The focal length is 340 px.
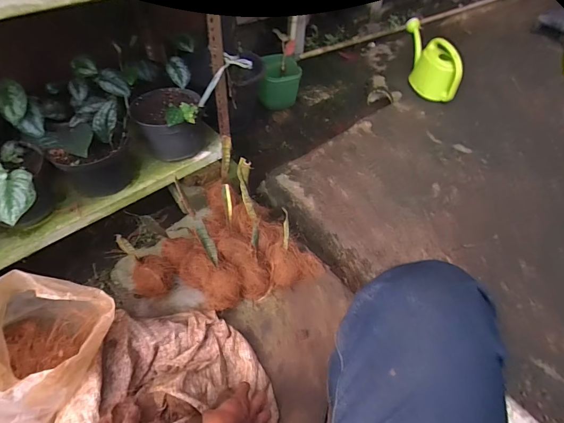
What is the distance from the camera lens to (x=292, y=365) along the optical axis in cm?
75.6

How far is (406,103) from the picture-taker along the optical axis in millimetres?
1431

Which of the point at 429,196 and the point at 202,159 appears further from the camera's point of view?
the point at 429,196

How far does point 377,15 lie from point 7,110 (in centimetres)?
176.4

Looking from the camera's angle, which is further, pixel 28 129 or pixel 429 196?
pixel 429 196

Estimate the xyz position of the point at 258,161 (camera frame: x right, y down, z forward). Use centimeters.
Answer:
(-9.1, -19.5, 134.5)

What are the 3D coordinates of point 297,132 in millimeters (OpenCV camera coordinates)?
(65, -323, 1390)

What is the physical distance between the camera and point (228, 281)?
777 millimetres

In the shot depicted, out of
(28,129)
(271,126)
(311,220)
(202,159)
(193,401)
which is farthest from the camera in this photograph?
(271,126)

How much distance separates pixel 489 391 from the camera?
1.043 ft

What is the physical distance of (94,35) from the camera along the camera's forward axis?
3.177 ft

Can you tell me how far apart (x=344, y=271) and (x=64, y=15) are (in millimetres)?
1044

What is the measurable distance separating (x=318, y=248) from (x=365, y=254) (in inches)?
6.23

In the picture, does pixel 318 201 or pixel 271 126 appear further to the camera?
pixel 271 126

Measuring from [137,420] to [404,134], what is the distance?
4.102 ft

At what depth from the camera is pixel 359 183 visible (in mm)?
1134

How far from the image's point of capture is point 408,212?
41.49 inches

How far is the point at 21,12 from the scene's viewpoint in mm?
510

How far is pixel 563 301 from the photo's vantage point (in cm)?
81.0

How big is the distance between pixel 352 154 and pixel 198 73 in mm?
575

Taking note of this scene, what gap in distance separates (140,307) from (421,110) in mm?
1267

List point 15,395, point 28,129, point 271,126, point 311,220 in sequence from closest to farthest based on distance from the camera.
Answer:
point 15,395 < point 28,129 < point 311,220 < point 271,126

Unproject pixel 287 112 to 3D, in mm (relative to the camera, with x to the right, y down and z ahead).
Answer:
(22, -400, 1390)
